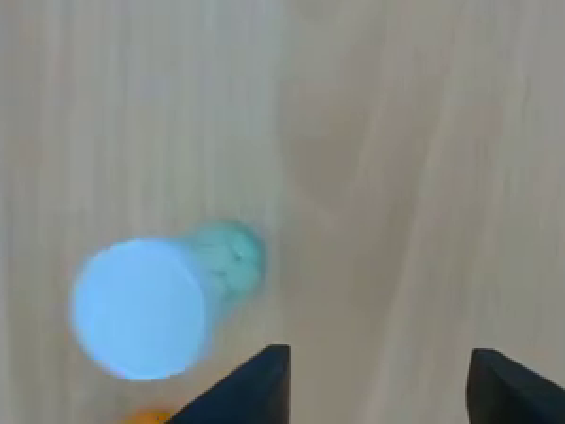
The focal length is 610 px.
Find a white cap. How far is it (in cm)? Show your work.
Position in the image: (142, 309)
Endpoints: (76, 335), (206, 286)
Apparent span = sqrt((206 - 76)^2 + (335 - 286)^2) = 139 px
Actual span: about 2.8 cm
Depth = focal length * actual span / apparent span = 610 * 2.8 / 139 = 12.3 cm
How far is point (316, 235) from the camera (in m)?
0.17
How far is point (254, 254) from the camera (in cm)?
17.4
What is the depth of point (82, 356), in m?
0.19
